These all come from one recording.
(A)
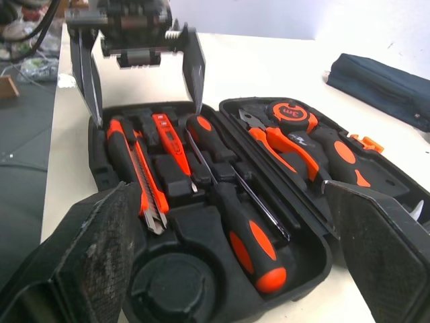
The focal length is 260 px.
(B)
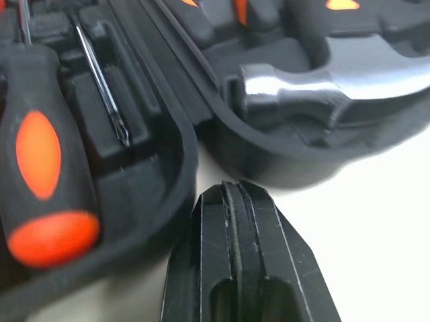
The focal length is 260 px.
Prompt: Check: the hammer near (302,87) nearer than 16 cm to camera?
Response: yes

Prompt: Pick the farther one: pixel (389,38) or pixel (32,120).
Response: pixel (389,38)

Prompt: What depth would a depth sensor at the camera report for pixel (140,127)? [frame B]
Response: 10.4 cm

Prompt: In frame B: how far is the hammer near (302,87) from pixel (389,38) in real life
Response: 5.5 cm

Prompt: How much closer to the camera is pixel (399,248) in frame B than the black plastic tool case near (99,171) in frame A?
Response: 12.4 cm

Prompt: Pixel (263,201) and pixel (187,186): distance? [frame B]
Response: 2.3 cm

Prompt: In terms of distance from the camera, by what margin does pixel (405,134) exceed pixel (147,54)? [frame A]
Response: 20.6 cm

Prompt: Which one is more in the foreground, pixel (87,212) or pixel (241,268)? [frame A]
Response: pixel (87,212)

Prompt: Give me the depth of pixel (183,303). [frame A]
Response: 15.5 cm

